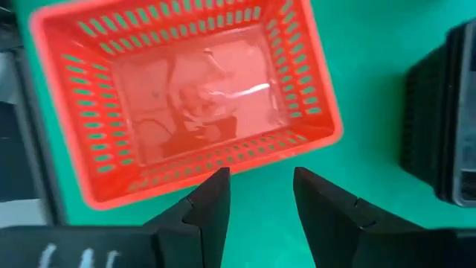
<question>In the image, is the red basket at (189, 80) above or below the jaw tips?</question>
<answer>above</answer>
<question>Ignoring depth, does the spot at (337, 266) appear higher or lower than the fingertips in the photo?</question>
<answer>lower</answer>
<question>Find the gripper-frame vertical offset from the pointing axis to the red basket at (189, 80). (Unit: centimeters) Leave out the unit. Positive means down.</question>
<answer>-2.7</answer>
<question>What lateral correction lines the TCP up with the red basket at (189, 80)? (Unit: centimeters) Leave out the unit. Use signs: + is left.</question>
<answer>+5.4</answer>
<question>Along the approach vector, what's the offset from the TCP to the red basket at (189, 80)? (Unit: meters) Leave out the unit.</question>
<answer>0.114</answer>
